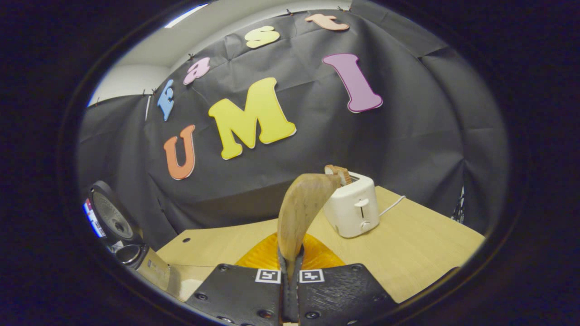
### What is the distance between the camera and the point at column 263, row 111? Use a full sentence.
From where the picture was taken, the point at column 263, row 111 is about 55.9 centimetres away.

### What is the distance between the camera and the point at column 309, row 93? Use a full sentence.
From where the picture was taken, the point at column 309, row 93 is about 49.6 centimetres away.

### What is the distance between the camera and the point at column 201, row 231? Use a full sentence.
From where the picture was taken, the point at column 201, row 231 is about 72.0 centimetres away.

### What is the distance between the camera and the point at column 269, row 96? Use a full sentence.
From where the picture was taken, the point at column 269, row 96 is about 53.8 centimetres away.

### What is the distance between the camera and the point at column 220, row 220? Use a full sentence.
From where the picture was taken, the point at column 220, row 220 is about 75.0 centimetres away.

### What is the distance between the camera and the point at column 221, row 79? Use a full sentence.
From where the picture was taken, the point at column 221, row 79 is about 57.5 centimetres away.

